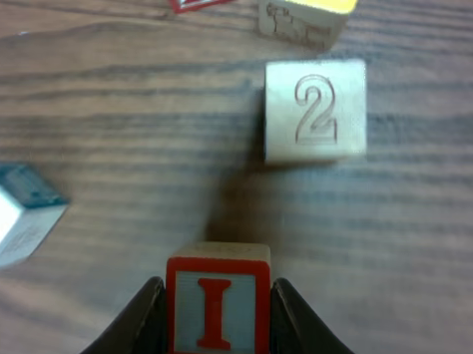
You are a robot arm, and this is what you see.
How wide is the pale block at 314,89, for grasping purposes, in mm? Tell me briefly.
Close to 30 millimeters.
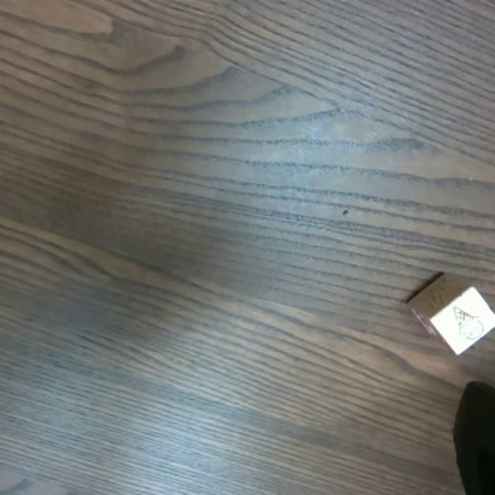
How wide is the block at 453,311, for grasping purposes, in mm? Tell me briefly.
Close to 34 millimeters.
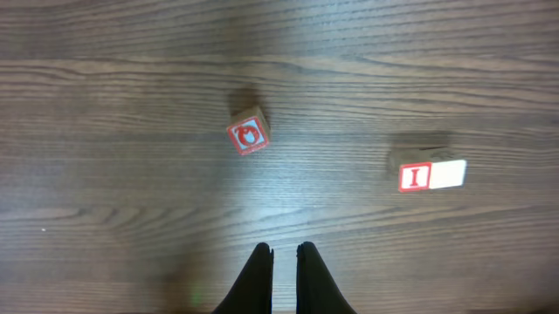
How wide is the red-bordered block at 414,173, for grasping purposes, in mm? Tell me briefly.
Close to 29 millimeters.
